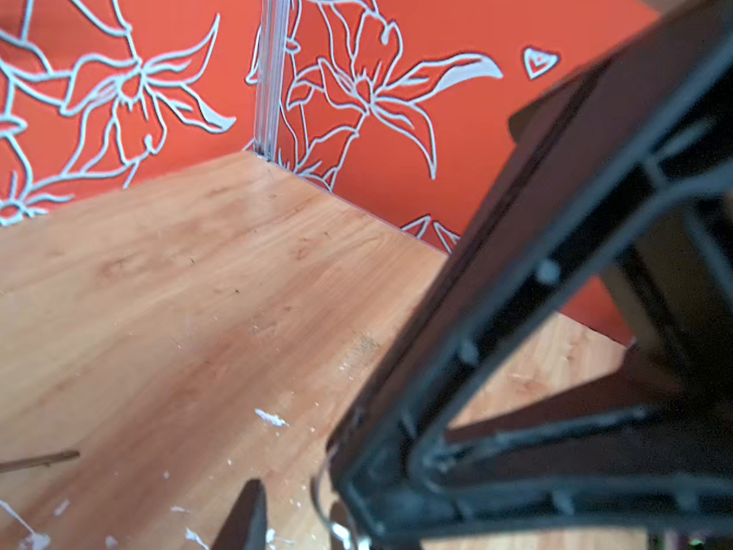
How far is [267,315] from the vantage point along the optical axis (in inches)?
17.38

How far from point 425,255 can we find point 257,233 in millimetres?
249

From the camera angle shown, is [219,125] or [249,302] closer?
[249,302]

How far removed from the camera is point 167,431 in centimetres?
31.3

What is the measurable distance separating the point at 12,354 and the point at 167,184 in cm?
34.4

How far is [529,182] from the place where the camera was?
0.069 m

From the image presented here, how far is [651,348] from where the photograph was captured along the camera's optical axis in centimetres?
8.2

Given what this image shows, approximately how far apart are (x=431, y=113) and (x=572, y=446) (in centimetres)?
63.0

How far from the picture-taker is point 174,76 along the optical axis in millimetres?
586

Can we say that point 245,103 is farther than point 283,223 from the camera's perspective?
Yes

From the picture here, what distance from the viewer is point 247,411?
13.64 inches

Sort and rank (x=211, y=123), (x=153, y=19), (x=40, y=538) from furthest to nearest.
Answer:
(x=211, y=123) > (x=153, y=19) > (x=40, y=538)

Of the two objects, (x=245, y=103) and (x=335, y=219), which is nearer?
(x=335, y=219)

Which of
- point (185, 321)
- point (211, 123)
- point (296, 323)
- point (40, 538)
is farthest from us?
point (211, 123)

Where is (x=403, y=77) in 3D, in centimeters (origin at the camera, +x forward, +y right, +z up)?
(63.6, 5.3, 29.0)

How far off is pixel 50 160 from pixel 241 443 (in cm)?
45.0

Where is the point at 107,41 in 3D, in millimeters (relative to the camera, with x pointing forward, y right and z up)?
(482, -343, 289)

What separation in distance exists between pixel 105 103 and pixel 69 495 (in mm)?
476

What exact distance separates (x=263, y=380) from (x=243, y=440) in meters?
0.061

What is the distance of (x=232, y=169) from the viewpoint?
684mm

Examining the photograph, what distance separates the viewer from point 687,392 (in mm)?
77

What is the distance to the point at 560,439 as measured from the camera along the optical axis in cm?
7.5

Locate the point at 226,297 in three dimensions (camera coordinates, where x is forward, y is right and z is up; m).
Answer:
(0.446, -0.163, -0.024)
